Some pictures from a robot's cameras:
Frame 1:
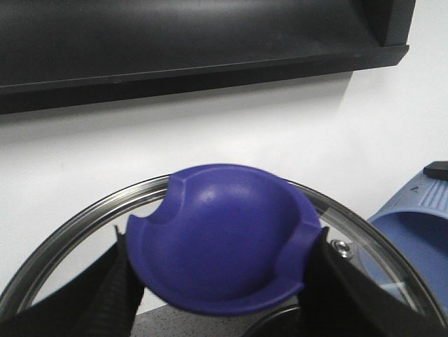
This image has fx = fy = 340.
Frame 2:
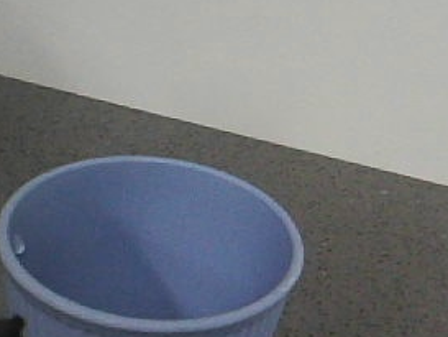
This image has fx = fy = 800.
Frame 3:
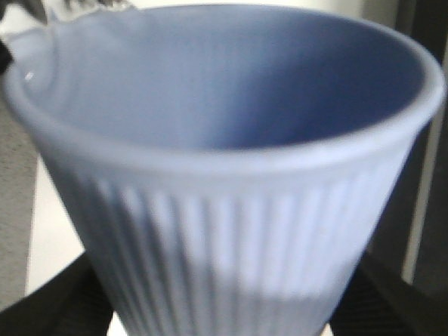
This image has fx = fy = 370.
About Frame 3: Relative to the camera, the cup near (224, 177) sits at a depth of 4.8 cm.
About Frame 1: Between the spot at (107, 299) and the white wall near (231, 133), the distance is 34.4 cm.
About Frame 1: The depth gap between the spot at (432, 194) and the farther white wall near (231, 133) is 18.7 cm.
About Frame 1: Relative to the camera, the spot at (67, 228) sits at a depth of 16.2 cm.
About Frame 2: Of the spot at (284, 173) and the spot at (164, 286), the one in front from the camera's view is the spot at (164, 286).
